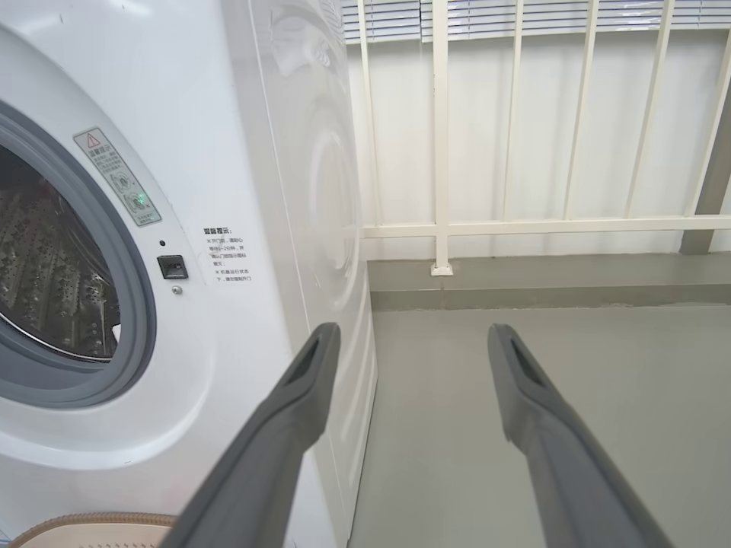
> What's the camera depth reading for pixel (x=336, y=260)?
roughly 53.8 centimeters
> How much distance separates the camera from pixel (x=81, y=196)?
roughly 33.8 centimeters
> How far does pixel (x=716, y=530) sit from pixel (x=636, y=466)?
roughly 14.0 centimeters
> am i right that pixel (x=539, y=343) is further from camera than pixel (x=377, y=415)
yes
> Find the depth of pixel (x=20, y=389).
roughly 44.9 centimeters
> Determine whether pixel (x=716, y=530) or pixel (x=636, y=466) is closer to the camera.
pixel (x=716, y=530)
